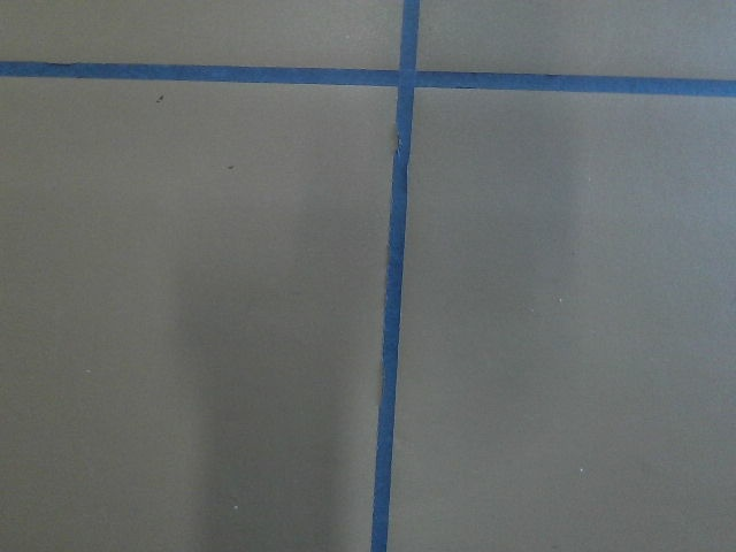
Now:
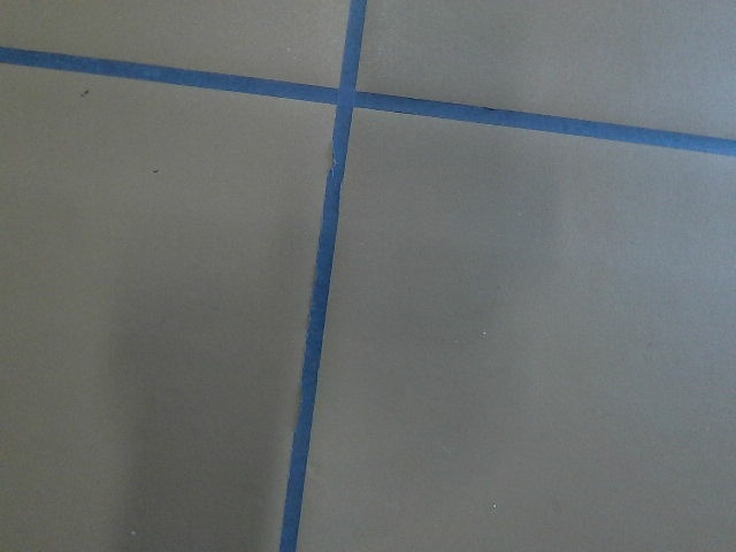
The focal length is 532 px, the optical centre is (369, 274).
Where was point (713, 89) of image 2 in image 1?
out of view
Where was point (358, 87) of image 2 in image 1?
[418, 67]
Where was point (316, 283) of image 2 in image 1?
[390, 262]
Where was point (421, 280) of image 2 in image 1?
[493, 252]
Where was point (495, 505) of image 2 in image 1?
[582, 469]
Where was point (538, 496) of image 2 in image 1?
[626, 459]
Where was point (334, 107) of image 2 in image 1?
[395, 89]
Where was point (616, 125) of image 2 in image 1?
[686, 80]
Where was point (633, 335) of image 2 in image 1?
[715, 293]
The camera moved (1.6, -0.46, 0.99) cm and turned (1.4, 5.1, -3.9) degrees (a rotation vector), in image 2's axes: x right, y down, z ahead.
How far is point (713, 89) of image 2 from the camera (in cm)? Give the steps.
Same point in image 1: out of view, so can't triangulate
Estimated depth ≈ 33.3 cm
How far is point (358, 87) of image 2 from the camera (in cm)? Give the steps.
Same point in image 1: (418, 67)
Lens distortion: small
Without the rotation = (418, 67) rotated by (-1.4, -5.1, 3.9) degrees = (384, 85)
Parallax in x = 384 - 358 = 26 px
Pixels from centre = 384 - 369 = 15 px
Depth = (focal length × move right - pixels from centre × move ahead) / parallax = (532 × 1.6 - 15 × 0.99) / 26 = (851.2 - 14.85) / 26 = 836.35 / 26 = 32.2 cm
